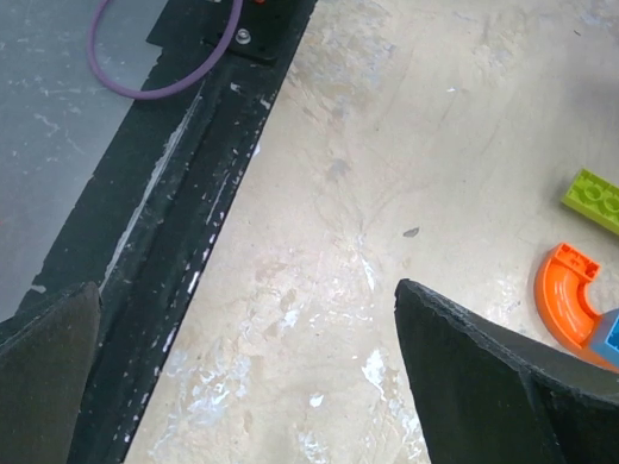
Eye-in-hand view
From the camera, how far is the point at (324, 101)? approximately 456 millimeters
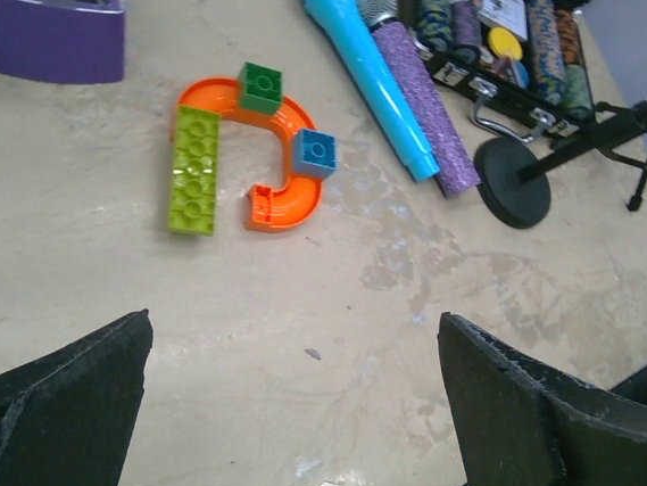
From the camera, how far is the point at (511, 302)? approximately 501 millimeters
